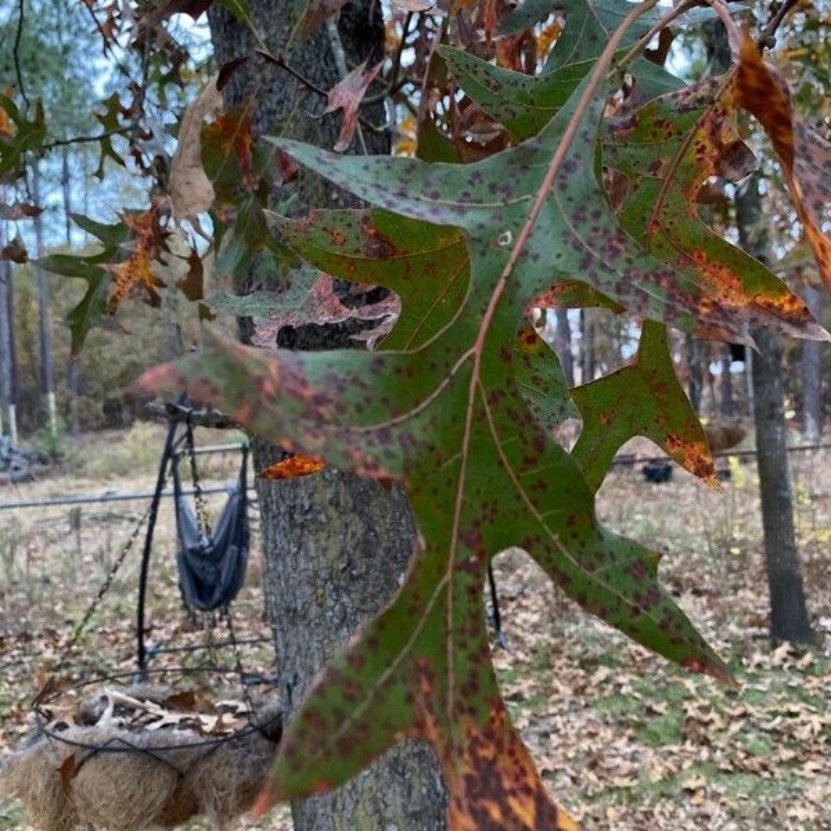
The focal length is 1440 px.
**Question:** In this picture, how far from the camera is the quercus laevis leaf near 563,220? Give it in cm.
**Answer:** About 33.5 centimeters.

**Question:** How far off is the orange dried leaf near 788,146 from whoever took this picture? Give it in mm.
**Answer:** 313 millimeters, roughly.

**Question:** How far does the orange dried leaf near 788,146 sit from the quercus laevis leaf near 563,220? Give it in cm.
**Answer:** Around 5.3 centimeters, point to point.

